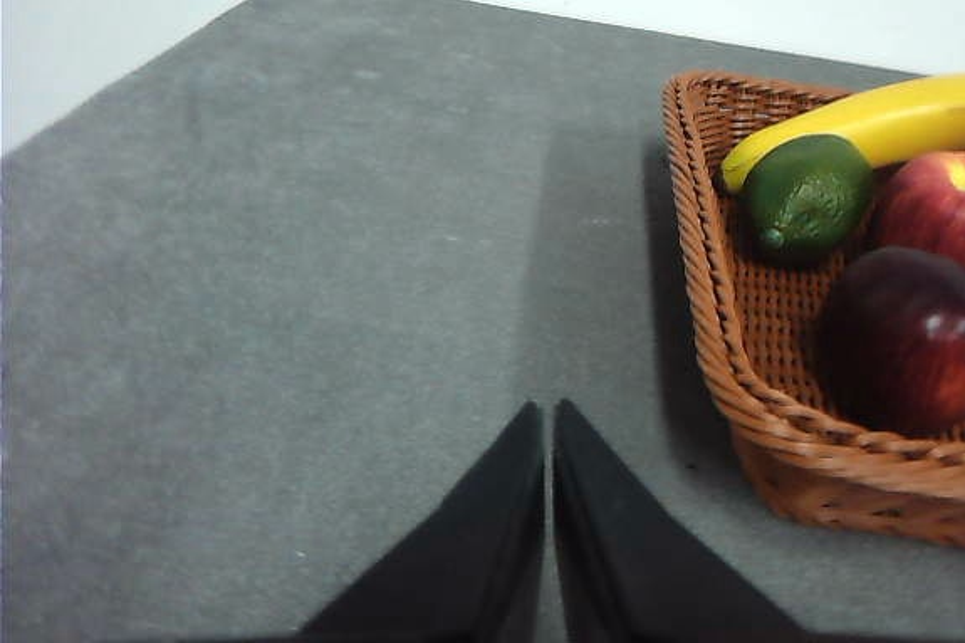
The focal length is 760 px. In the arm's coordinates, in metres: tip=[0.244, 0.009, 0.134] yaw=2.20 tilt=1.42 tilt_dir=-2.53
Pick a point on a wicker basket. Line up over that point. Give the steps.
Wicker basket: pixel (705, 242)
Where the gripper would land: below the picture
Error right in the picture: about 0.065 m
Error up in the picture: about 0.156 m
Picture right, in the arm's axes = (cos(yaw), sin(yaw)) = (cos(2.20), sin(2.20)) = (-0.589, 0.808)
Picture up, in the arm's axes = (-sin(yaw), cos(yaw)) = (-0.808, -0.589)
Move = error right * picture right + error up * picture up = 0.065 * (-0.589, 0.808) + 0.156 * (-0.808, -0.589) = (-0.164, -0.039) m
Target = tip + move = (0.244, 0.009) + (-0.164, -0.039) = (0.080, -0.030) m
Distance to move = sqrt((-0.164)^2 + (-0.039)^2) = 0.169 m
Lined up before moving (within 0.02 m)? 0.169 >= 0.02, so no
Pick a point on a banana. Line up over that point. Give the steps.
Banana: pixel (915, 116)
Where the gripper would land: below the picture
Error right in the picture: about 0.196 m
Error up in the picture: about 0.289 m
Picture right, in the arm's axes = (cos(yaw), sin(yaw)) = (cos(2.20), sin(2.20)) = (-0.589, 0.808)
Picture up, in the arm's axes = (-sin(yaw), cos(yaw)) = (-0.808, -0.589)
Move = error right * picture right + error up * picture up = 0.196 * (-0.589, 0.808) + 0.289 * (-0.808, -0.589) = (-0.349, -0.012) m
Target = tip + move = (0.244, 0.009) + (-0.349, -0.012) = (-0.105, -0.003) m
Distance to move = sqrt((-0.349)^2 + (-0.012)^2) = 0.349 m
Lined up before moving (within 0.02 m)? 0.349 >= 0.02, so no
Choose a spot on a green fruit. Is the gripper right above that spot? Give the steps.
Green fruit: pixel (806, 193)
Where the gripper would land: below the picture
Error right in the picture: about 0.124 m
Error up in the picture: about 0.219 m
Picture right, in the arm's axes = (cos(yaw), sin(yaw)) = (cos(2.20), sin(2.20)) = (-0.589, 0.808)
Picture up, in the arm's axes = (-sin(yaw), cos(yaw)) = (-0.808, -0.589)
Move = error right * picture right + error up * picture up = 0.124 * (-0.589, 0.808) + 0.219 * (-0.808, -0.589) = (-0.250, -0.029) m
Target = tip + move = (0.244, 0.009) + (-0.250, -0.029) = (-0.006, -0.020) m
Distance to move = sqrt((-0.250)^2 + (-0.029)^2) = 0.252 m
Lined up (within 0.02 m)? 0.252 >= 0.02, so no
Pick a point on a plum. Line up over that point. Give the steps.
Plum: pixel (910, 338)
Where the gripper would land: below the picture
Error right in the picture: about 0.131 m
Error up in the picture: about 0.119 m
Picture right, in the arm's axes = (cos(yaw), sin(yaw)) = (cos(2.20), sin(2.20)) = (-0.589, 0.808)
Picture up, in the arm's axes = (-sin(yaw), cos(yaw)) = (-0.808, -0.589)
Move = error right * picture right + error up * picture up = 0.131 * (-0.589, 0.808) + 0.119 * (-0.808, -0.589) = (-0.173, 0.036) m
Target = tip + move = (0.244, 0.009) + (-0.173, 0.036) = (0.071, 0.045) m
Distance to move = sqrt((-0.173)^2 + 0.036^2) = 0.177 m
Lined up before moving (within 0.02 m)? 0.177 >= 0.02, so no
